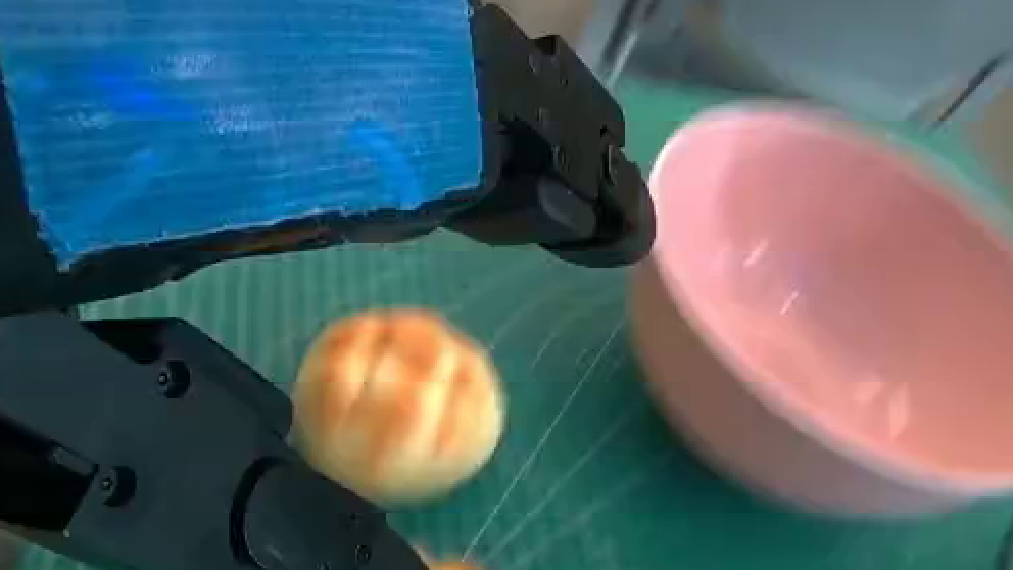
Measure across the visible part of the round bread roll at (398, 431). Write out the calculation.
True span ≈ 7.3 cm
Edges: (398, 309), (398, 503)
Span in pixels = 503 - 309 = 194 px
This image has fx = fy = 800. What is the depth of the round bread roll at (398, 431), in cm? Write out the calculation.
Depth = focal length * true span / span in pixels = 800 * 7.3 / 194 = 30.1 cm
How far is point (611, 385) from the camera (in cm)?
37.2
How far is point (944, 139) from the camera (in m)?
0.61
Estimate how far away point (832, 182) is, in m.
0.40
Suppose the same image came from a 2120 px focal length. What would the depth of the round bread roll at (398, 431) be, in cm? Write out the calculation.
Depth = focal length * true span / span in pixels = 2120 * 7.3 / 194 = 79.8 cm
